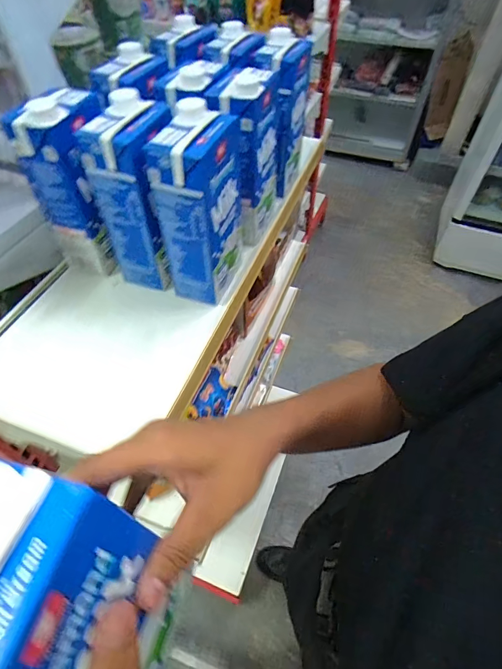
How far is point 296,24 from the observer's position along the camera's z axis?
1.303m

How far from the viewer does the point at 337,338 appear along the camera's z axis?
2035 millimetres

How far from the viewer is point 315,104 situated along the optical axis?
1596 millimetres

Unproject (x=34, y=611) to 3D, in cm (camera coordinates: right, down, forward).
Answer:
(-7.4, 9.4, 13.0)

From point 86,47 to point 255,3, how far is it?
2.614 ft

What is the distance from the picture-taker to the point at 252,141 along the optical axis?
1.483 ft

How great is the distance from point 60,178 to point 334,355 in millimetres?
1685

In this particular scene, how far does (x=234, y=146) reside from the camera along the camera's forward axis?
416mm

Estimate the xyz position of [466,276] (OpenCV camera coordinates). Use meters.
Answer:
(1.329, -0.359, 2.341)

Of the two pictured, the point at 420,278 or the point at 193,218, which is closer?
the point at 193,218

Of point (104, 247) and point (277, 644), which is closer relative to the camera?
point (104, 247)

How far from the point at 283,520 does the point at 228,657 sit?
1.435 feet

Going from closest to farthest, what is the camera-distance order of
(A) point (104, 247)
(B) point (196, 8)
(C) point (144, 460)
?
(C) point (144, 460), (A) point (104, 247), (B) point (196, 8)

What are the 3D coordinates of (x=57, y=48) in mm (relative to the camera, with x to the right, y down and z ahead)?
(-355, -524, 697)

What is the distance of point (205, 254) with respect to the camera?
42.2 centimetres

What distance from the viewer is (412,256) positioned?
2446 mm

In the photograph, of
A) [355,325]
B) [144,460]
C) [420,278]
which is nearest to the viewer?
[144,460]

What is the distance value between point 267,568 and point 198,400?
1045mm

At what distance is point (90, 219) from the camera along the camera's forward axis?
444 millimetres

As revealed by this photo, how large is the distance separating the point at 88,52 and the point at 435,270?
2.229 m

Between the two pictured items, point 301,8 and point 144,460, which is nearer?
point 144,460

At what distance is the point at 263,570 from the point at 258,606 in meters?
0.105

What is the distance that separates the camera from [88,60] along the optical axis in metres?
0.703
